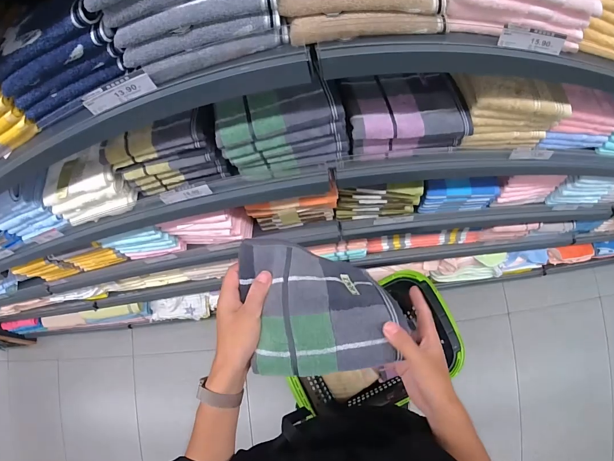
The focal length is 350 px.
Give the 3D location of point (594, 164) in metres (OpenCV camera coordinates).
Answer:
(0.671, -0.197, 0.610)

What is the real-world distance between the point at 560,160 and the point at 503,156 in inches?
5.93

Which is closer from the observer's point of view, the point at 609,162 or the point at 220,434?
the point at 220,434

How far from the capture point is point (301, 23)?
0.344 m

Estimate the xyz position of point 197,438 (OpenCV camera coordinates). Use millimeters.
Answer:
(-136, 246, 353)

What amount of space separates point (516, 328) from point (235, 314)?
1439 millimetres

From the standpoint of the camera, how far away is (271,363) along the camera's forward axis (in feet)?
1.228

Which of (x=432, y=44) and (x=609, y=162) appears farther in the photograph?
(x=609, y=162)

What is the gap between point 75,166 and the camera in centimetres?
57.4

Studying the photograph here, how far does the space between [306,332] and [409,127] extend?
0.363m

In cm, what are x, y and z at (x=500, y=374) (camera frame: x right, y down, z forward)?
(86.3, 60.1, 127.5)

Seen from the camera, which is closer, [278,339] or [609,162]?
[278,339]

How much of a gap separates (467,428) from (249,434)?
4.042ft

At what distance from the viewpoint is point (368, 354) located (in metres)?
0.366

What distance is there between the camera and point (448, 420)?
0.324m

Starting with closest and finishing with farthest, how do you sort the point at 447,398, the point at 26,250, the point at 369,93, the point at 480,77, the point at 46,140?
1. the point at 447,398
2. the point at 46,140
3. the point at 480,77
4. the point at 369,93
5. the point at 26,250

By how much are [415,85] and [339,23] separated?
262mm

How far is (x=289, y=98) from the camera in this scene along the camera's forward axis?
49.6 cm

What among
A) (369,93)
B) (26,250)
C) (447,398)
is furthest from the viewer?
(26,250)

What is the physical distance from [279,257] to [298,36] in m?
0.262

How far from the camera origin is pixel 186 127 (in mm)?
493

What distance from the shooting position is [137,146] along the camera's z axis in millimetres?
502

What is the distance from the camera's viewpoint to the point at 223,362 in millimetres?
371
